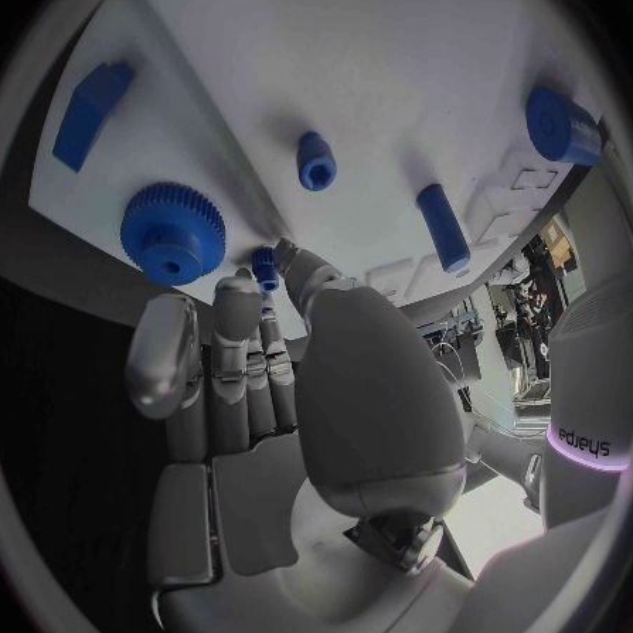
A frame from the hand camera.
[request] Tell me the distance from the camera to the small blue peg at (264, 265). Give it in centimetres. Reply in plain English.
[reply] 12.3cm, roughly.
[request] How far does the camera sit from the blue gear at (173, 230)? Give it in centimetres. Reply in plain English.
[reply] 7.3cm.
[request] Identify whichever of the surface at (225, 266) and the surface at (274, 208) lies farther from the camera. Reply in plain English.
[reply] The surface at (225, 266) is further.
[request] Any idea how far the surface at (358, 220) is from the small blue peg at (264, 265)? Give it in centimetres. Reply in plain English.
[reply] The distance is about 6.5cm.
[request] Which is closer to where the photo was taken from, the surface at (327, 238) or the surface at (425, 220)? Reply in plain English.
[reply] I'd say the surface at (425, 220).
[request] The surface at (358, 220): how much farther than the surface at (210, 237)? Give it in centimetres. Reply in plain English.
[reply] Depth difference is 2.0cm.
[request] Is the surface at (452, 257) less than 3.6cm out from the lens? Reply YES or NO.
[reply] NO
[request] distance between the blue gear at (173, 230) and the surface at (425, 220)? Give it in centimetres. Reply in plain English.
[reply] My estimate is 13.0cm.
